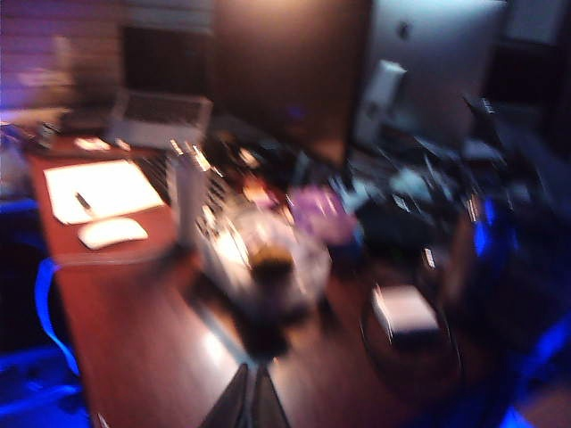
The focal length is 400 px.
distance from camera to the mouse at column 111, row 232 (centimetres)? Tell me briefly.
=> 84.8 cm.
Please compare the kiwi at column 269, row 259 and the surface at column 436, row 115 and say which is nearer to the camera. Reply in plain English.
=> The kiwi at column 269, row 259, by the look of it.
Let me know how far beyond the box at column 299, row 268 the surface at column 443, row 96 sits along the viewing direction. [centimetres] Tell me briefly.
=> 61.5 cm, approximately.
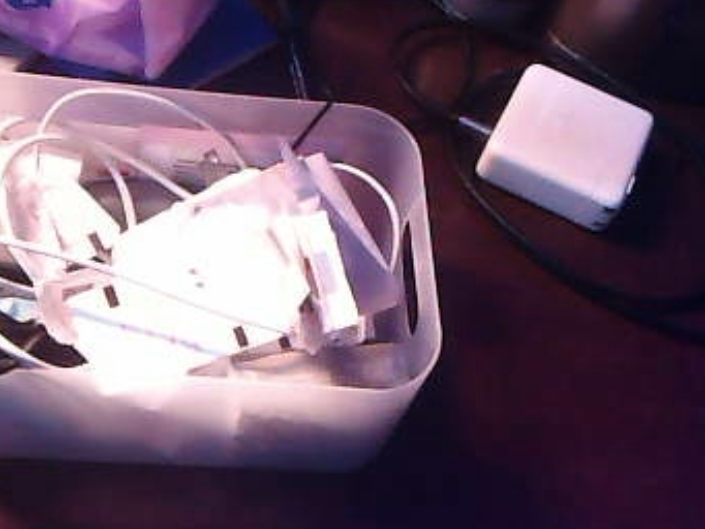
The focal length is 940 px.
distance from camera to the surface at column 195, row 246 (centimetres)? Tell me briefly.
=> 38.3 cm.
Please compare the surface at column 648, row 58 and the box at column 185, row 428 and say which is nearer to the camera. Reply in plain English.
=> The box at column 185, row 428, by the look of it.
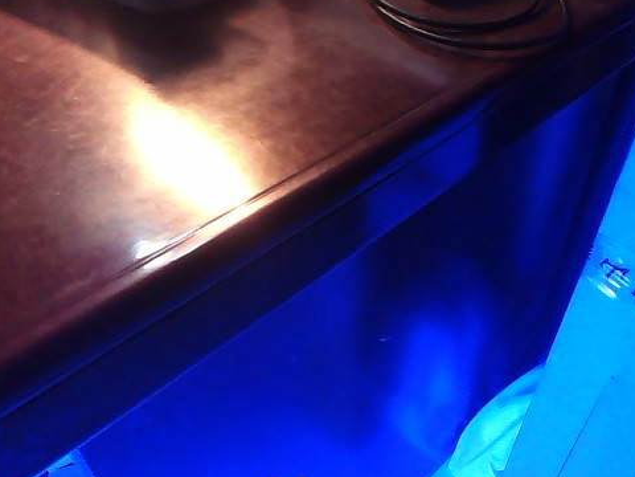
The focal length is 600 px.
distance from camera to the surface at column 271, row 231 (centimetres)? Tell me briefly.
=> 27.7 cm.
Please compare the surface at column 46, row 362 and the surface at column 290, row 318 and say which is nearer to the camera. Reply in plain English.
=> The surface at column 46, row 362, by the look of it.
